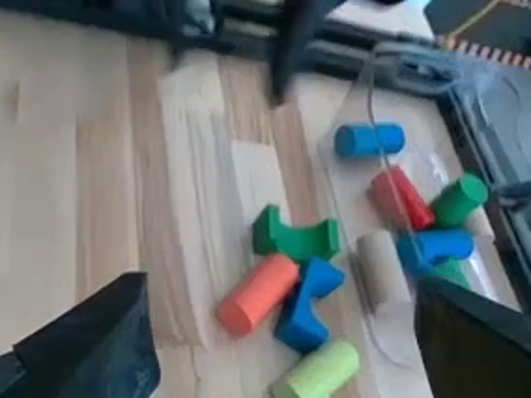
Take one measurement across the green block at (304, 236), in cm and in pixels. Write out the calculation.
Real span ≈ 6.7 cm
Opposite edges: (252, 227), (339, 243)
Span in the image = √((339 - 252)² + (243 - 227)²) = 88 px
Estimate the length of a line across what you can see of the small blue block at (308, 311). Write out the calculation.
Real span ≈ 6.8 cm
Opposite edges: (295, 350), (327, 262)
Span in the image = √((327 - 295)² + (350 - 262)²) = 94 px
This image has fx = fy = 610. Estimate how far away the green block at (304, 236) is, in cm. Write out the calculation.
Depth = focal length · real span / span in the image = 610 · 6.7 / 88 = 46.4 cm
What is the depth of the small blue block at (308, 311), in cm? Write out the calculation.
Depth = focal length · real span / span in the image = 610 · 6.8 / 94 = 44.1 cm
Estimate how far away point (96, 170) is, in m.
0.453
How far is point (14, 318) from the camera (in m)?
0.368
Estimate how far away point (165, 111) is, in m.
0.515
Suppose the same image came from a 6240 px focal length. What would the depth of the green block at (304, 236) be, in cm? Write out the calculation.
Depth = focal length · real span / span in the image = 6240 · 6.7 / 88 = 475.1 cm
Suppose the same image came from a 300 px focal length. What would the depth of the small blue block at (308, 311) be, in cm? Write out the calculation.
Depth = focal length · real span / span in the image = 300 · 6.8 / 94 = 21.7 cm
